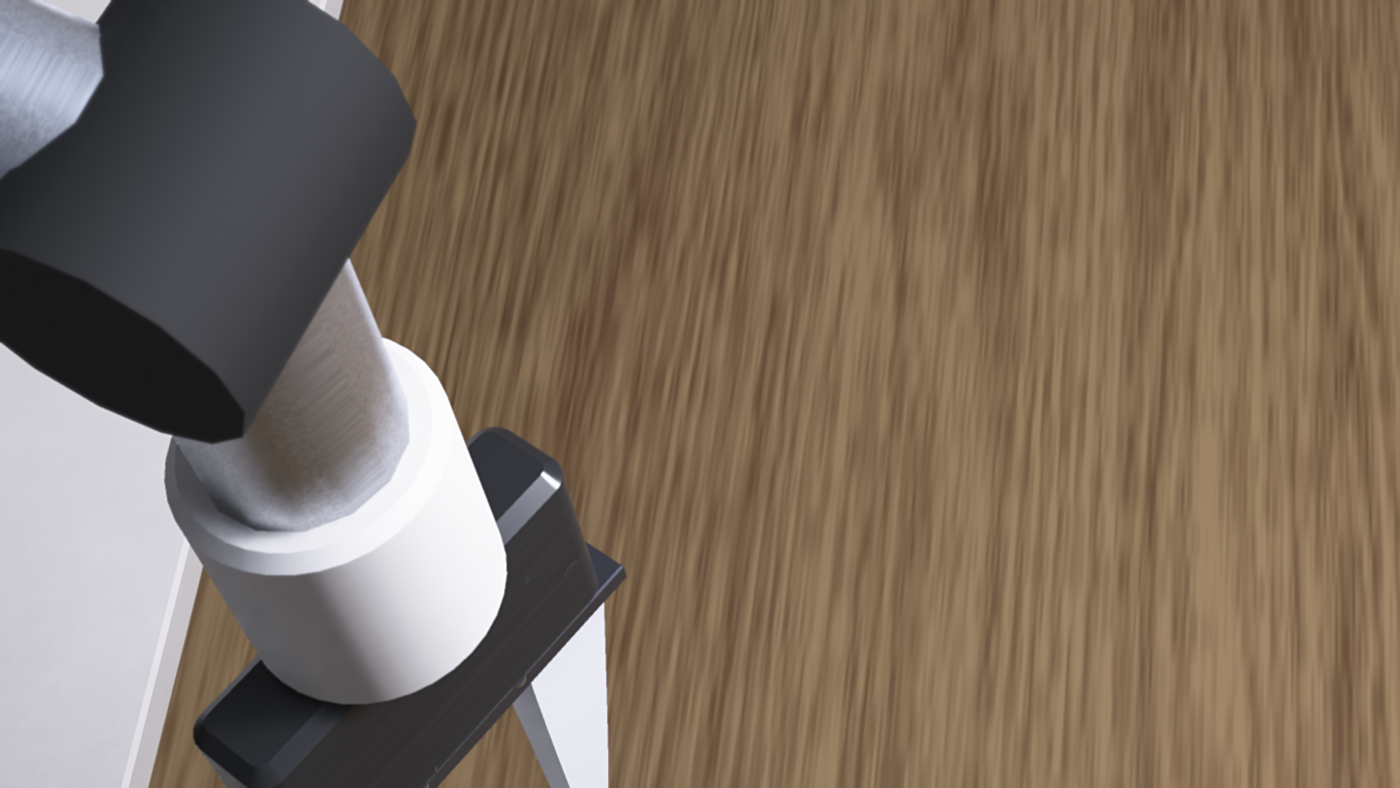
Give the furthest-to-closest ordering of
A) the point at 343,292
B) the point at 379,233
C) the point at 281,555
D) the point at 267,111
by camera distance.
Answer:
the point at 379,233 → the point at 281,555 → the point at 343,292 → the point at 267,111

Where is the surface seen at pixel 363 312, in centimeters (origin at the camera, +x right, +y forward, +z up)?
(-6.0, 37.5, 1.4)

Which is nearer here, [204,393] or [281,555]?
[204,393]

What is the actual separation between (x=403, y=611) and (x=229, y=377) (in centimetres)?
9.8

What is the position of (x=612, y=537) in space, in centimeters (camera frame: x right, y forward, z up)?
(-5.9, 142.4, -9.7)

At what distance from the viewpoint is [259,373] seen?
0.331 meters

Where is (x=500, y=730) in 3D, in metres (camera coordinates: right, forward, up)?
(-0.129, 1.364, -0.217)

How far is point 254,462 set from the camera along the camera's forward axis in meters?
0.372

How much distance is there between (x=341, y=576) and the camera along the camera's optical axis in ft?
1.288

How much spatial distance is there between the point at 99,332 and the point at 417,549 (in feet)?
0.301

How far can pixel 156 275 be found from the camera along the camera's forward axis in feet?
1.031

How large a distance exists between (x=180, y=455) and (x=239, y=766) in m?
0.070

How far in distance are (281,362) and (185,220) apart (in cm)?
3.3

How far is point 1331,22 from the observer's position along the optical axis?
1625mm

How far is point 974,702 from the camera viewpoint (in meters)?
1.382

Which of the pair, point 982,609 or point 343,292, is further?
point 982,609

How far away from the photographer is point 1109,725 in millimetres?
1378

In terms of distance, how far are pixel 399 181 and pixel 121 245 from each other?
1239mm

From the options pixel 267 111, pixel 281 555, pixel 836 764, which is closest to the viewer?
pixel 267 111

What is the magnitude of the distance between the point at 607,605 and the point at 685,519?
0.265 ft

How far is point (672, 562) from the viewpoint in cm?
141.7

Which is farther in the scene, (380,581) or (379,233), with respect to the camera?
(379,233)

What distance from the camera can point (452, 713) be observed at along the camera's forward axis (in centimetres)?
47.5
